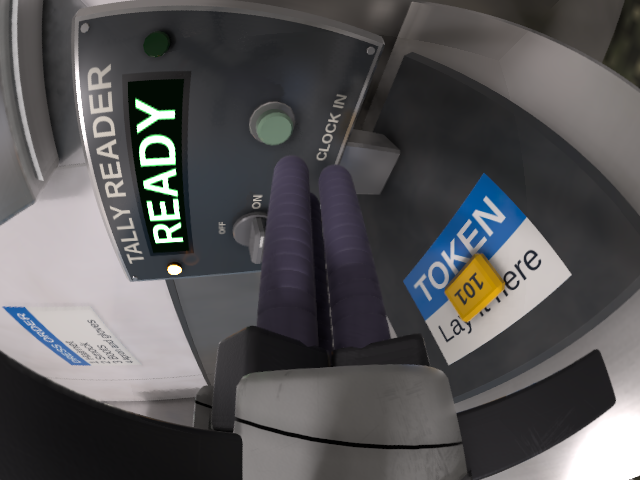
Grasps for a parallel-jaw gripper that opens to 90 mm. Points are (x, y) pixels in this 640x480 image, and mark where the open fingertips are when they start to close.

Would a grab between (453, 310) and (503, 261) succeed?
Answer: Yes

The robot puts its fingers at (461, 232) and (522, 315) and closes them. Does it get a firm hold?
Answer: Yes

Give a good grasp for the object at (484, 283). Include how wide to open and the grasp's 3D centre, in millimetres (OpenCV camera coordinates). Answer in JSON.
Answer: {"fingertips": [[455, 259], [496, 316]], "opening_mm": 59, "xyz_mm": [123, 37, 182]}

